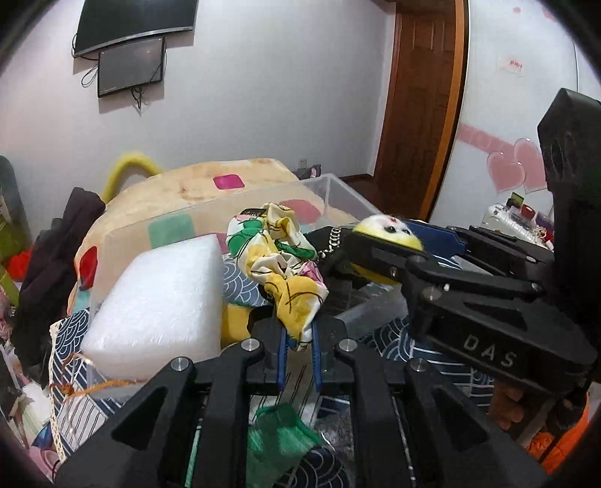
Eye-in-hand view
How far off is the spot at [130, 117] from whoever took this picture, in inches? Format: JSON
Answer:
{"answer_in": 35.3}
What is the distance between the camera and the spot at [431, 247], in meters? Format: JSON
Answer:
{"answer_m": 0.133}
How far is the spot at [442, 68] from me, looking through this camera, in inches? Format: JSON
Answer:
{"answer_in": 46.7}
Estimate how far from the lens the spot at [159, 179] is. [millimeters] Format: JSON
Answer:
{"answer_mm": 619}
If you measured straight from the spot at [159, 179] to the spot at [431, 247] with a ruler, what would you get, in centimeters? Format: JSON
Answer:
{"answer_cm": 75.5}
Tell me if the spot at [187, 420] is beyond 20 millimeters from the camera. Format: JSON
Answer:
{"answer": true}
